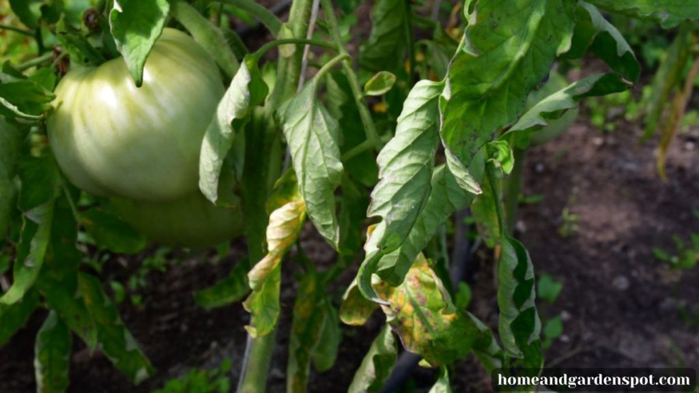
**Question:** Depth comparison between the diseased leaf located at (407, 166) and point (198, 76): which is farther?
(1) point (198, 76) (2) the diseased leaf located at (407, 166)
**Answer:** (1) point (198, 76)

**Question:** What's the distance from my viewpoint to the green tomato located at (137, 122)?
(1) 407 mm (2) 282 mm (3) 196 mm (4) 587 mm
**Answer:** (4) 587 mm

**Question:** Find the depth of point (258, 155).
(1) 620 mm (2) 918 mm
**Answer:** (1) 620 mm

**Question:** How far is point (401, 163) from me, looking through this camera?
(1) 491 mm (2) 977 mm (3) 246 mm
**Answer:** (1) 491 mm

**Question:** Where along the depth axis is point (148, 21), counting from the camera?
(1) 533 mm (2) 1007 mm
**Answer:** (1) 533 mm

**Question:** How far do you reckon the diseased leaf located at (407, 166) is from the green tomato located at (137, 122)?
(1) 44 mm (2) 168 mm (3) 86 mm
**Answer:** (2) 168 mm

